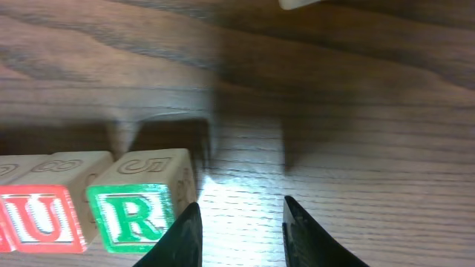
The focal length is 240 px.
1. If someone meant to list the cube at (142, 193) and the red-framed block at (41, 223) from right to left but mistakenly went left to right, which would they name first, the cube at (142, 193) or the red-framed block at (41, 223)?
the red-framed block
2. Is the right half of the image free of the red-framed block at (41, 223)?
yes
